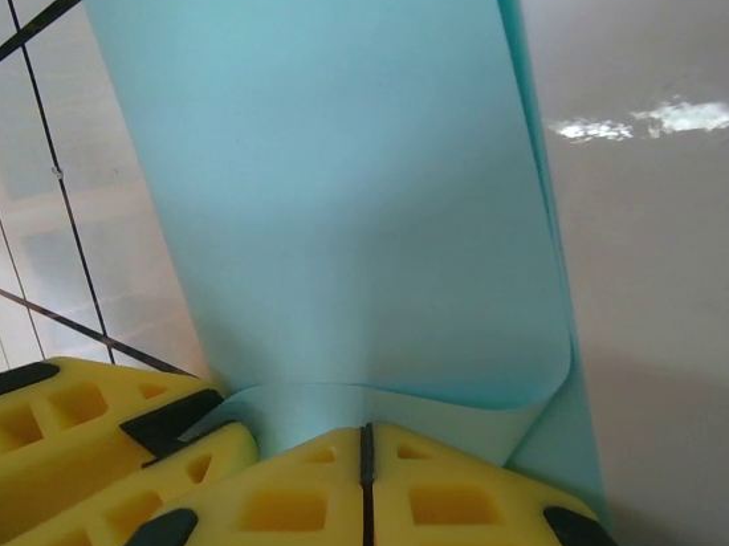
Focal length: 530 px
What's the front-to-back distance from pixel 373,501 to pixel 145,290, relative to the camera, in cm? 7.9
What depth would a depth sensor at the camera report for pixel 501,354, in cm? 7.0
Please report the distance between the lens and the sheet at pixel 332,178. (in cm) 8.2
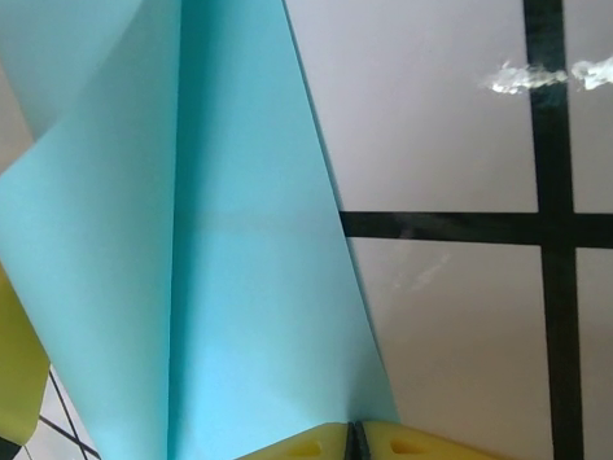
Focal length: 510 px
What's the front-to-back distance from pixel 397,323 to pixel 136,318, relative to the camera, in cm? 2.8
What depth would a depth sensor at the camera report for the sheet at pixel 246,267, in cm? 9.7
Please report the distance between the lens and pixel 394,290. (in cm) 7.4
